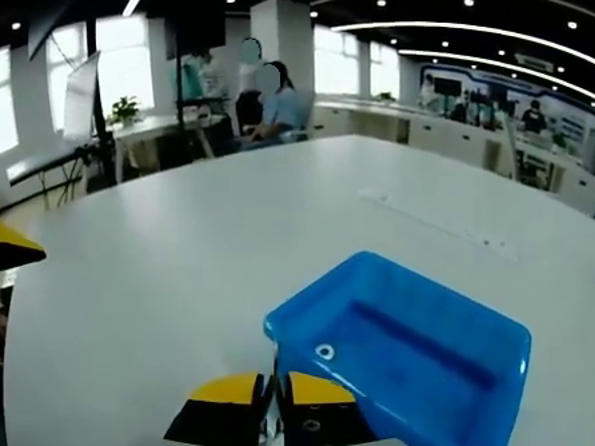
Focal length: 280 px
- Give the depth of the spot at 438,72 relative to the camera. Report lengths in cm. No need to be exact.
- 467 cm from the camera.
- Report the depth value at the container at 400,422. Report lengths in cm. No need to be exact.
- 11 cm or so.
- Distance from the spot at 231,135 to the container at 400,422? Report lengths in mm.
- 2591 mm
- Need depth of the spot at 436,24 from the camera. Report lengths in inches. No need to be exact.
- Around 135 in.
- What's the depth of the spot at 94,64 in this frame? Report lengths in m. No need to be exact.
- Approximately 0.50 m.
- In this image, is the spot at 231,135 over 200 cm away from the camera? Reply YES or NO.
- YES
